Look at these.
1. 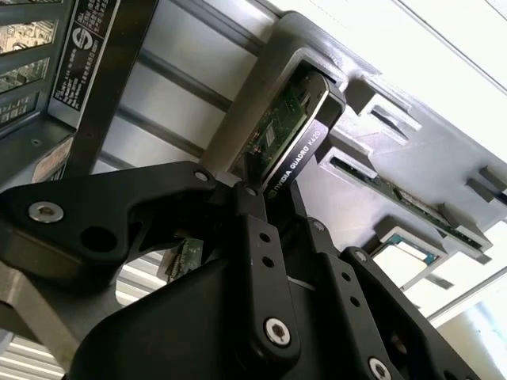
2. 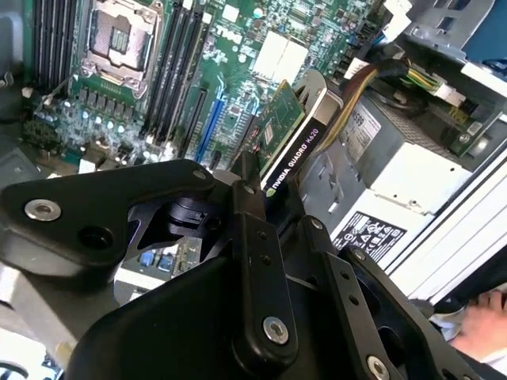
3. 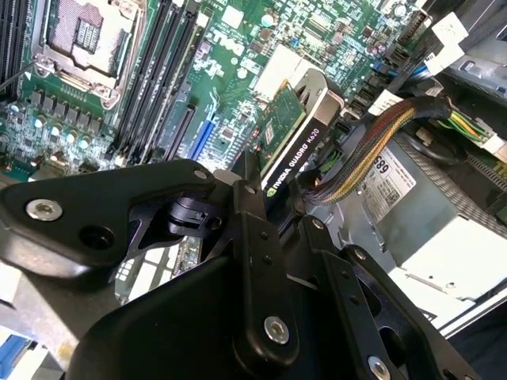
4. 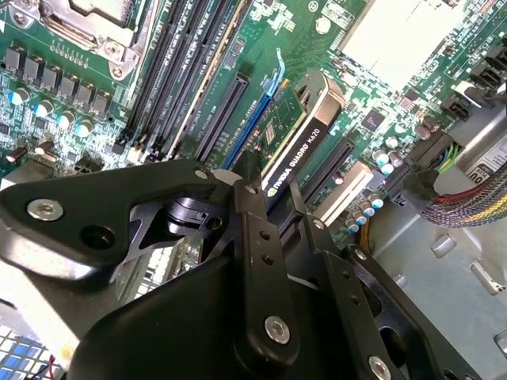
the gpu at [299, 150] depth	13 centimetres
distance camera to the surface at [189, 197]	10 centimetres
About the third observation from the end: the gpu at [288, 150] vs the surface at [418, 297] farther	the surface at [418, 297]
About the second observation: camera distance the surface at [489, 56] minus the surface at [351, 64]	-8 centimetres
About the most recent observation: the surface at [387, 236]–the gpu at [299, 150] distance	13 centimetres
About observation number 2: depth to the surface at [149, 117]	36 centimetres
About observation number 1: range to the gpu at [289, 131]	13 centimetres
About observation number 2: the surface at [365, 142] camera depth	27 centimetres
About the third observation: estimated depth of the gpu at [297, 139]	13 centimetres
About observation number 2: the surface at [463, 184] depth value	23 centimetres
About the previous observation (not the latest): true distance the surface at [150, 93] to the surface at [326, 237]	21 centimetres
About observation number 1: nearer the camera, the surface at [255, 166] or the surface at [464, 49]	the surface at [255, 166]
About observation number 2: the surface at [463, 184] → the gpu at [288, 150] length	18 centimetres
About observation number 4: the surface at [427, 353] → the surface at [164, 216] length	9 centimetres
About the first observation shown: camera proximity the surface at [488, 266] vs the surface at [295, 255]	the surface at [295, 255]
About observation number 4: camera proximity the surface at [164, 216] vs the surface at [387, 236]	the surface at [164, 216]
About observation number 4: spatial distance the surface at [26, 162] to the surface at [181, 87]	12 centimetres
